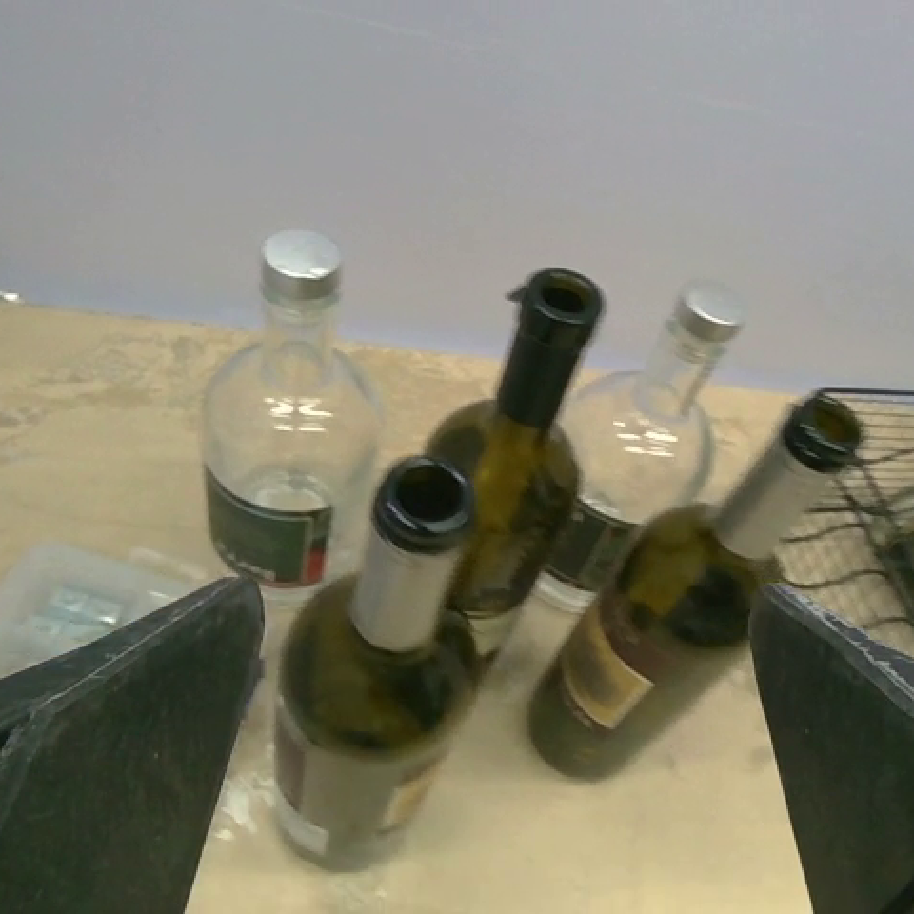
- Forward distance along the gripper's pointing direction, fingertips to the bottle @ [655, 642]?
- Still 3.8 inches.
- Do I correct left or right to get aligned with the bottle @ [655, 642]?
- I'd say right.
